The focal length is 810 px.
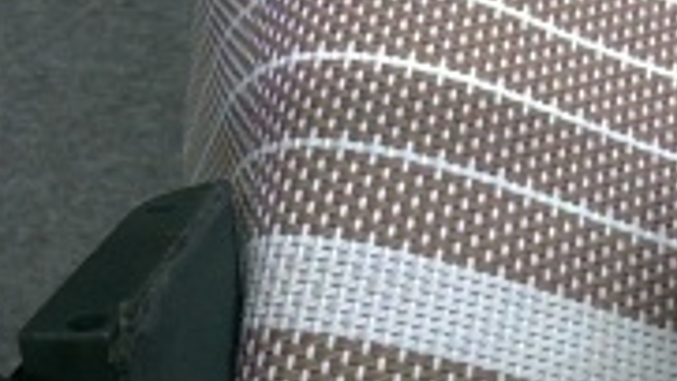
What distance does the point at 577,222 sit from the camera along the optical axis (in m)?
0.110

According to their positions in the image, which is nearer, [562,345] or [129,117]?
[562,345]

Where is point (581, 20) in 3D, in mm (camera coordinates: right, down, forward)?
(38, -26, 126)

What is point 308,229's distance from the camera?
10.2 cm

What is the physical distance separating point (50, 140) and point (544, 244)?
0.677 metres

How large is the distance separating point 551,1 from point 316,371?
70mm

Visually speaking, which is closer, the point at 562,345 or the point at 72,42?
the point at 562,345

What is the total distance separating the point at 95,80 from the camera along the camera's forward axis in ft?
2.482

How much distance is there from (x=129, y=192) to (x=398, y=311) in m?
0.638

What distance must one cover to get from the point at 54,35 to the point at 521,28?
2.346 ft

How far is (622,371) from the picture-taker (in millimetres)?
101

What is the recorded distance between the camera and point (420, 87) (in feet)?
0.374

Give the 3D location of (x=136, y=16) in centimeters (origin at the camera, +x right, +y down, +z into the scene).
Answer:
(-18.0, -15.6, 78.9)

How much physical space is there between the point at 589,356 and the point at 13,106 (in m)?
0.712

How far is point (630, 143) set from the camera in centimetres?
11.7

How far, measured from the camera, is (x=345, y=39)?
11.7cm

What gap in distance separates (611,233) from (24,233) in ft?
2.130

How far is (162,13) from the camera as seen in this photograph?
0.793 metres

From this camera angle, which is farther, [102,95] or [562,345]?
[102,95]

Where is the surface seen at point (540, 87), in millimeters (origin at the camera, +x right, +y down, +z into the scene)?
(30, -15, 118)

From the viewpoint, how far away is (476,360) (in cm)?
10.0
